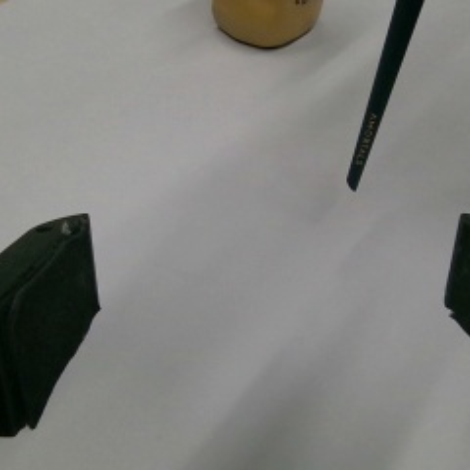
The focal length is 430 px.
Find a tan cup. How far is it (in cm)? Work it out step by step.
Position in the image: (265, 24)
Opposite edges: (218, 24), (314, 24)
Size in pixels = 314 − 218 = 96 px
Physical size ≈ 6.8 cm
Distance from the camera = focal length × physical size ÷ size in pixels = 430 × 6.8 ÷ 96 = 30.5 cm
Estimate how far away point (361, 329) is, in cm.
17.2
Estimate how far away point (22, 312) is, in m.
0.069
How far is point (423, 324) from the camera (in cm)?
17.5
